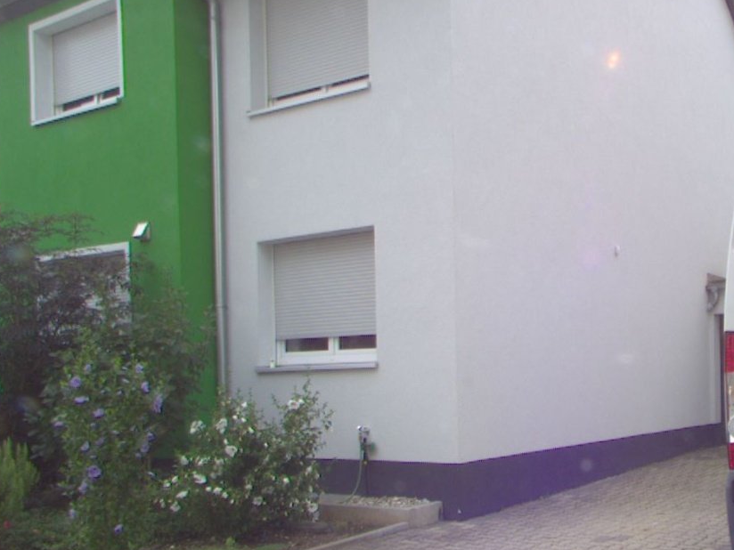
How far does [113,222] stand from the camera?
10723 millimetres

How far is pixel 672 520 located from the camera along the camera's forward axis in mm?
7287

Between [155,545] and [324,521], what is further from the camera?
[324,521]

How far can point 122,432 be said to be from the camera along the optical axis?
22.1 feet

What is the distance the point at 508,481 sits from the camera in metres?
8.44

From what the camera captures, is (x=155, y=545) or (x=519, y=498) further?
(x=519, y=498)

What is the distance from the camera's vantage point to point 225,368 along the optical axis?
9999mm

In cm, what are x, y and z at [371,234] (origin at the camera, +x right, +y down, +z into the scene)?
(8, -39, 910)

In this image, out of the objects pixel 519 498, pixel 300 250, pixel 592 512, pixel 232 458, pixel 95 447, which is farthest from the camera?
pixel 300 250

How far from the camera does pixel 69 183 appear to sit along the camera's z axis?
37.3 ft

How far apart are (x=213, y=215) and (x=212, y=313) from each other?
2075 millimetres

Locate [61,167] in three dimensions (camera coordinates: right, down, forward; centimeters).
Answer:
(-345, -115, 1147)

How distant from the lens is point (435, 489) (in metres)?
8.02

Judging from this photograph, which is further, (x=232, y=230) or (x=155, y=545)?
(x=232, y=230)

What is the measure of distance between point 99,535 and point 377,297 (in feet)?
10.7

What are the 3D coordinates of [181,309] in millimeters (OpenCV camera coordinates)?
(-1557, 310, 8136)

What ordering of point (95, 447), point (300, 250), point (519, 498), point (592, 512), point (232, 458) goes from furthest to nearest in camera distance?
point (300, 250) > point (519, 498) > point (592, 512) > point (232, 458) > point (95, 447)

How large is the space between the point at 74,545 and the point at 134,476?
1172 millimetres

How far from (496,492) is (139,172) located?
5208 millimetres

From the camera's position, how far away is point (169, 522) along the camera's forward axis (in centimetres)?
792

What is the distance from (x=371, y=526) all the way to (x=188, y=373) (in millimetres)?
3072

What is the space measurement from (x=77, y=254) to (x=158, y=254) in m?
0.77

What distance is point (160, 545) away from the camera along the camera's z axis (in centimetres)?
748
